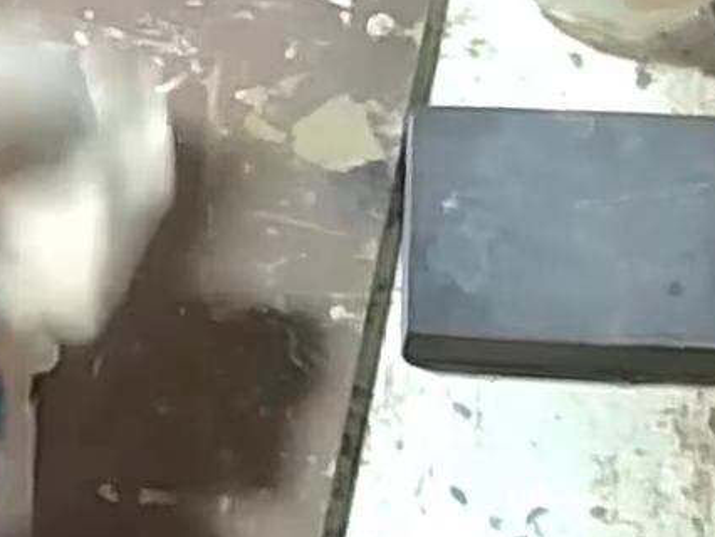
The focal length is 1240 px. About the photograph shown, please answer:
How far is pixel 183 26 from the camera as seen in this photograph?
369 millimetres

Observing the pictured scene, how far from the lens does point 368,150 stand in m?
0.353

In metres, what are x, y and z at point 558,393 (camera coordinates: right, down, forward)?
(0.055, 0.034, 0.342)

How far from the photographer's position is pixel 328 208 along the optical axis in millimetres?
347

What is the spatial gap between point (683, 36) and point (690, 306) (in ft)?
0.337

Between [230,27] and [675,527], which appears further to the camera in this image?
[230,27]

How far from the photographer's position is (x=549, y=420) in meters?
0.340

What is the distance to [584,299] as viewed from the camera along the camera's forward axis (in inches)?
12.81

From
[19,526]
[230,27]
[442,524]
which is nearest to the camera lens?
[19,526]

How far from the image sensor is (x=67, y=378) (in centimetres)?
32.4

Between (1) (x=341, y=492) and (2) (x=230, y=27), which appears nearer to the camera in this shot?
(1) (x=341, y=492)

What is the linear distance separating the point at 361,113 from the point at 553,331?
8.7 centimetres

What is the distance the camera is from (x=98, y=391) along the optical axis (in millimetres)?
324

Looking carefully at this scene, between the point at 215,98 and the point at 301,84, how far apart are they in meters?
0.025

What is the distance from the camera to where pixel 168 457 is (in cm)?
31.9

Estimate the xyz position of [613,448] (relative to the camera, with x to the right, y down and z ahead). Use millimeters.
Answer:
(69, 49, 337)

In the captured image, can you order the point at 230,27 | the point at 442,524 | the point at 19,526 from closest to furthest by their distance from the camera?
the point at 19,526, the point at 442,524, the point at 230,27

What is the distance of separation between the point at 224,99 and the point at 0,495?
13.1 centimetres

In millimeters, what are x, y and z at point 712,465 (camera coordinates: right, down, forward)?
(96, 53, 336)

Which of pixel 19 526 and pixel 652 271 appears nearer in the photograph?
pixel 19 526

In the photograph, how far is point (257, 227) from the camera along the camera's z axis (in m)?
0.345

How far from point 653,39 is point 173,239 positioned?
0.163 meters
